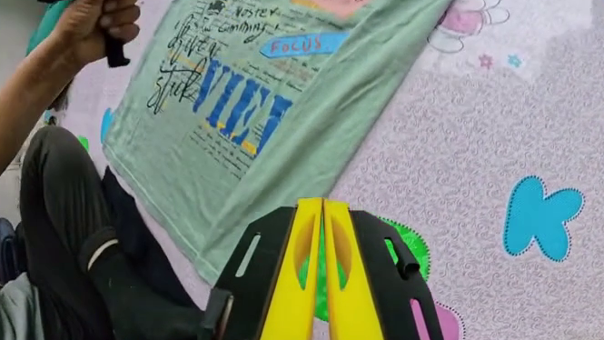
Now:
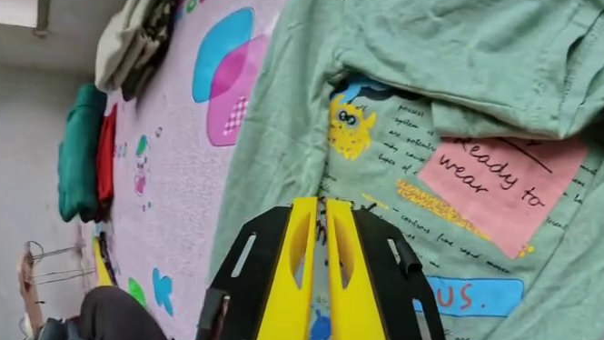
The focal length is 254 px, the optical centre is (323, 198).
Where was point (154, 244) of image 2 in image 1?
[112, 88]
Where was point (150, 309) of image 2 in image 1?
[91, 150]
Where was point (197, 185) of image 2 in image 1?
[166, 27]
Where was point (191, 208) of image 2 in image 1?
[156, 44]
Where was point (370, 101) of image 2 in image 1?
out of view
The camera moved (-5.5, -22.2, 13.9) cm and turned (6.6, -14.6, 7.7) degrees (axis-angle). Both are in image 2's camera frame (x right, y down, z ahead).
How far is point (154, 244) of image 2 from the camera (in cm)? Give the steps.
Match in image 1: (112, 88)
Lens distortion: too large to triangulate
Estimated depth ≈ 42.5 cm
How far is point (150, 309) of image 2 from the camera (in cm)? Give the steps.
Match in image 1: (91, 150)
Lens distortion: too large to triangulate
Estimated depth ≈ 45.9 cm
